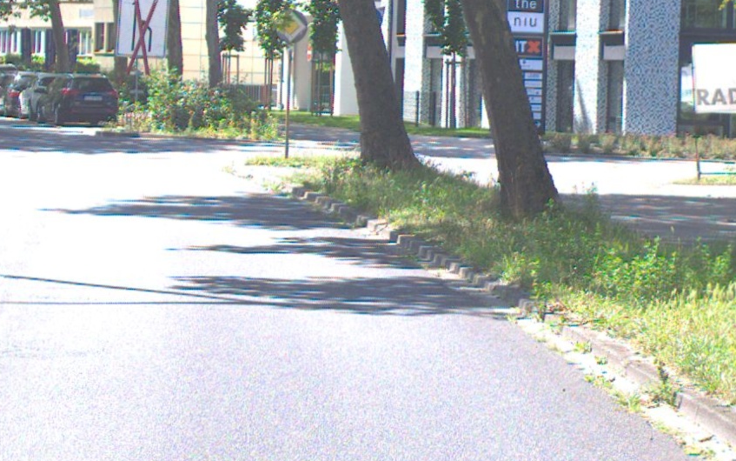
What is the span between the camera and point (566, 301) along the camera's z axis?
62.0ft

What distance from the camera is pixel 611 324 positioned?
719 inches

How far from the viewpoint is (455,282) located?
23361 millimetres

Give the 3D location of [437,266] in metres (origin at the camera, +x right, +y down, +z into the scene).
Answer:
(0.59, 0.30, 25.18)

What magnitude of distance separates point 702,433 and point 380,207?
71.2 feet

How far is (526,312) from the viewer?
20.1m

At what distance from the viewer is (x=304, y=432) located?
13.2m

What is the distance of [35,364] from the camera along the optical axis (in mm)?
15936

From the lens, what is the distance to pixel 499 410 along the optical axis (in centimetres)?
1446

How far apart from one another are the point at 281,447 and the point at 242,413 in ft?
4.44

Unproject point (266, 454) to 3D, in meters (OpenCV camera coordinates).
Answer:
(-0.42, 0.93, 12.51)

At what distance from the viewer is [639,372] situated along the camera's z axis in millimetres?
16007

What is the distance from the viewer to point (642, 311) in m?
18.5

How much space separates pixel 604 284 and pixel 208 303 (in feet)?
8.89

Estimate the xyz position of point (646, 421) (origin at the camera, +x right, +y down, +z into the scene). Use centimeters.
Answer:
(131, 89, 1397)

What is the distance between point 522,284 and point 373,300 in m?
1.27

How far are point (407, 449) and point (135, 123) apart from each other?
6268 cm
